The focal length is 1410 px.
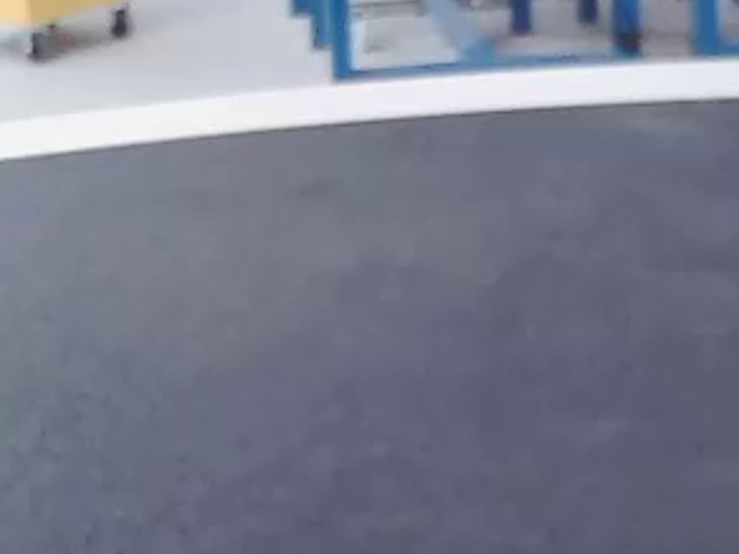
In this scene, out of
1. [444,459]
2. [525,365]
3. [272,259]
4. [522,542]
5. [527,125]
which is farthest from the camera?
[527,125]

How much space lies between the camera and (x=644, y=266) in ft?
2.327

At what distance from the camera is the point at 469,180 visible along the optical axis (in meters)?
0.845

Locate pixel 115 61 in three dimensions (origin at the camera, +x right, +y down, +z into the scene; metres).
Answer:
(-0.734, -0.629, 3.918)

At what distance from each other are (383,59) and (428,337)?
288.6 centimetres

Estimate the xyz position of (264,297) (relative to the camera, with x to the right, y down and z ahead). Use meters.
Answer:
(-0.053, 0.010, 0.700)

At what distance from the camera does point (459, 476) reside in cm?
52.7

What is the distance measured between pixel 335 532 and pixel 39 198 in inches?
17.88

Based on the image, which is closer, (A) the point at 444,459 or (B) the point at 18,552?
(B) the point at 18,552

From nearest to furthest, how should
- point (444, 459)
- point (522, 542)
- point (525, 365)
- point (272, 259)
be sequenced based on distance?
point (522, 542) < point (444, 459) < point (525, 365) < point (272, 259)

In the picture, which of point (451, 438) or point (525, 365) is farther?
point (525, 365)

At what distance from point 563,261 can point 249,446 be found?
0.232 metres

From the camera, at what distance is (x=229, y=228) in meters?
0.794

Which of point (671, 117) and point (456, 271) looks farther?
point (671, 117)

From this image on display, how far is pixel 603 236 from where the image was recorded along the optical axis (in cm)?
75.2

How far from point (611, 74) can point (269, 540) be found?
2.205 ft

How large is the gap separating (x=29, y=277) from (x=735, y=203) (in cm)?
40.2

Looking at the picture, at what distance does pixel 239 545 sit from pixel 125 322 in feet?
0.705

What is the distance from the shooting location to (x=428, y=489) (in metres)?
0.518

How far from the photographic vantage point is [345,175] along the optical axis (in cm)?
87.0

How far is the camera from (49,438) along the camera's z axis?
573 millimetres

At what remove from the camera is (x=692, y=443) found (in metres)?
0.537

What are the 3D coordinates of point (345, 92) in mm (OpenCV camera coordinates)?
(-19, -142, 1062)
